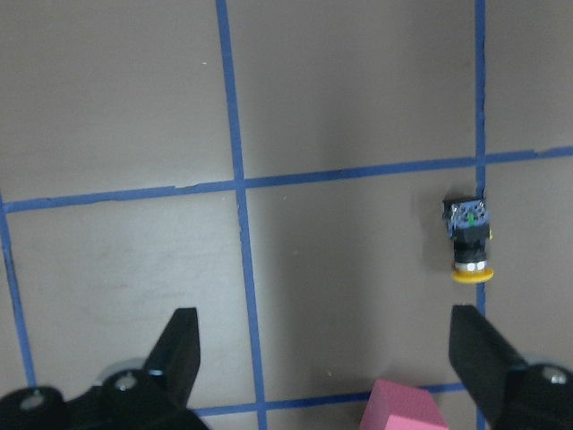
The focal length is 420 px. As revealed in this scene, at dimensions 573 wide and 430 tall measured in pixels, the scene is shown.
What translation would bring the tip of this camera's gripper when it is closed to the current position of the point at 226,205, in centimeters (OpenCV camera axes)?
(-7.9, -4.6, 25.6)

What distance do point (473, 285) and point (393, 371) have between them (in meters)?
0.124

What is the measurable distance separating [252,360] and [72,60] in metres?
0.343

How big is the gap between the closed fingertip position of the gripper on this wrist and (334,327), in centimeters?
29.2

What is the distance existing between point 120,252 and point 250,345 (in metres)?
0.163

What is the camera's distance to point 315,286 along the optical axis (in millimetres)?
431

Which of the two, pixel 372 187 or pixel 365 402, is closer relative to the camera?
pixel 372 187

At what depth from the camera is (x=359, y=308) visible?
436mm

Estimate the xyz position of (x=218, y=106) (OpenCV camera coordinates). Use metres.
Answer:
(-0.072, -0.102, 0.399)

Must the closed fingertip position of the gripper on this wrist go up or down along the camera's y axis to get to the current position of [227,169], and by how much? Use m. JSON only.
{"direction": "up", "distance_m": 0.081}

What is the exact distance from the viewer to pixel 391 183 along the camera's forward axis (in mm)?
416

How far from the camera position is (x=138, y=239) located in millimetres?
418

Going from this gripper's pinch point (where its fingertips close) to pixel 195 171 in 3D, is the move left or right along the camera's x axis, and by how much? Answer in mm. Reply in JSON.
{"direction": "left", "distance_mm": 107}

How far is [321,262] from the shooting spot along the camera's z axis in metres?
0.427

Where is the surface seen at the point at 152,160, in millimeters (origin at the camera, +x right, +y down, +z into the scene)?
(-137, -51, 406)

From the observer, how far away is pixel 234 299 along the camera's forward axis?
1.413 ft

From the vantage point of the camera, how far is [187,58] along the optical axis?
391 millimetres

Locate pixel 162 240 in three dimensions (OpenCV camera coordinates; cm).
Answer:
(-13.1, 2.7, 41.9)

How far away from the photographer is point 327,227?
1.382 feet

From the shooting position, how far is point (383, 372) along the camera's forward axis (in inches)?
17.60

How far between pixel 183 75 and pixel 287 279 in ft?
0.730

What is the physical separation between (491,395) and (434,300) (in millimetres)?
340

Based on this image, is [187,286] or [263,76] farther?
[187,286]

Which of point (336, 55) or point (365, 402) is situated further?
point (365, 402)

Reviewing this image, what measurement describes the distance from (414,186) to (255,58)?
19.7cm
